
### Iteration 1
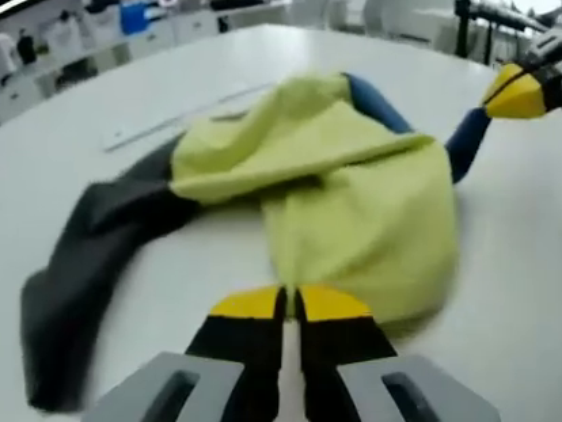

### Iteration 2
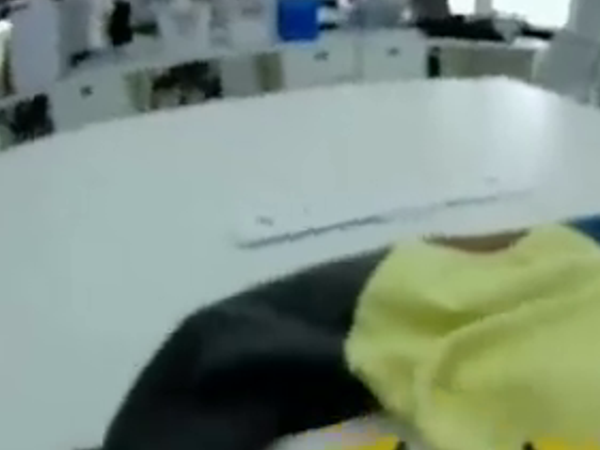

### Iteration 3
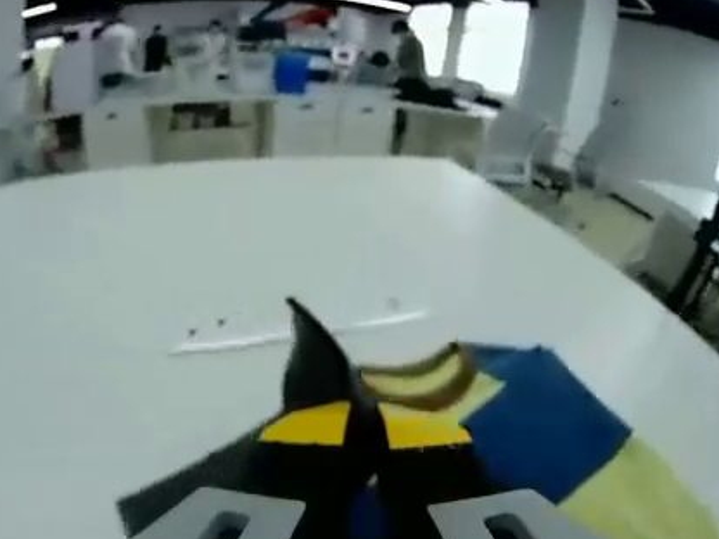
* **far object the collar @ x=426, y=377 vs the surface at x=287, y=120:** the surface at x=287, y=120
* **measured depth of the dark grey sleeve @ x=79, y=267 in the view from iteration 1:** 168 mm
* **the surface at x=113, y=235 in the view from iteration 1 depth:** 197 mm
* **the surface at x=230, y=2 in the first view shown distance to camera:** 2170 mm
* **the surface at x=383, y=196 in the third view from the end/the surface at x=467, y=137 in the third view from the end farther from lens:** the surface at x=467, y=137 in the third view from the end
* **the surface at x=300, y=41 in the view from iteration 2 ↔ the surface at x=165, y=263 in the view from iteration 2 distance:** 2135 mm
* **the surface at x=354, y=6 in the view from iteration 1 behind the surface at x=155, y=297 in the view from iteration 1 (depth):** 3046 mm
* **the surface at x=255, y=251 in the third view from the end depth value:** 199 mm
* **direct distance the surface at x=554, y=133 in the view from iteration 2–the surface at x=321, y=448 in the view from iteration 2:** 602 mm
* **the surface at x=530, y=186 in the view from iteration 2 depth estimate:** 414 mm
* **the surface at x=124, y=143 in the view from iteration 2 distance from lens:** 674 mm
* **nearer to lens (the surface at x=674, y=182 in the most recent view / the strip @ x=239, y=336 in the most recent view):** the strip @ x=239, y=336 in the most recent view
